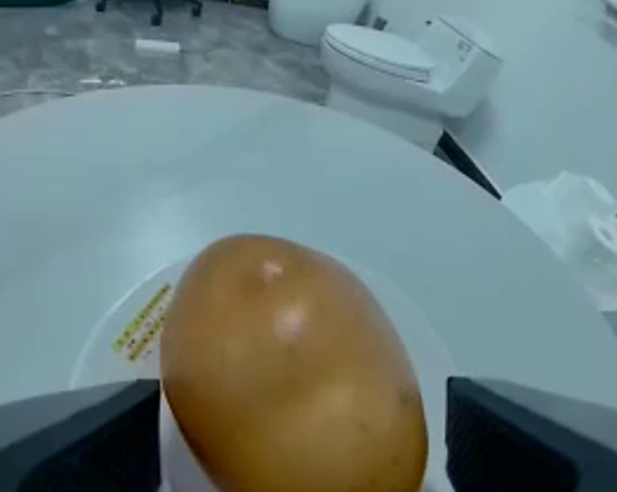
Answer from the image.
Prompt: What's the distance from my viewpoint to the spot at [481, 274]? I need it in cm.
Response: 21.1 centimeters

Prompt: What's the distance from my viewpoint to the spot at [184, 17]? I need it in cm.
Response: 192.0 centimeters

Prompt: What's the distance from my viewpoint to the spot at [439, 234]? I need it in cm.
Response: 22.4 centimeters

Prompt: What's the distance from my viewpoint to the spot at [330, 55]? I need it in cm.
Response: 123.1 centimeters

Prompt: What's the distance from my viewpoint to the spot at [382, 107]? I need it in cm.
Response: 138.8 centimeters

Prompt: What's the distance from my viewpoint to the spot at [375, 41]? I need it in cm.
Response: 128.2 centimeters

